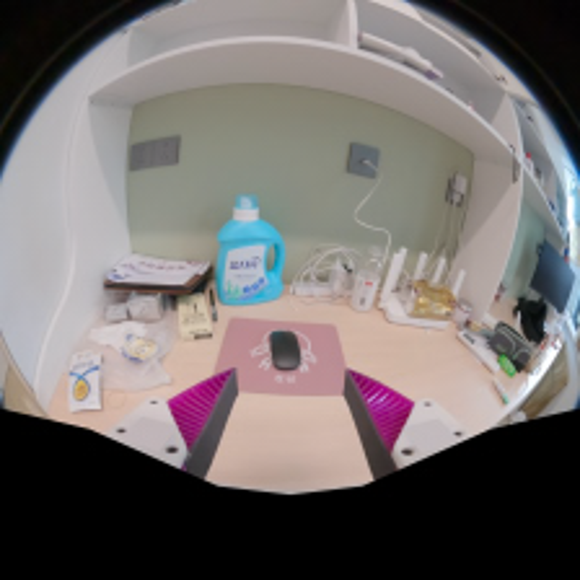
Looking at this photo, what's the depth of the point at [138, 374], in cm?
33.0 centimeters

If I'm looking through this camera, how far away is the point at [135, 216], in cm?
55.8 centimeters

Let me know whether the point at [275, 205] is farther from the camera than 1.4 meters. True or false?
false

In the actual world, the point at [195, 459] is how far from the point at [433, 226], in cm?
83.6 centimeters

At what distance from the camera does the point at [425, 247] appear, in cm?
68.2 centimeters

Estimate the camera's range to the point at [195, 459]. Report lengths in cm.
6.3 centimeters

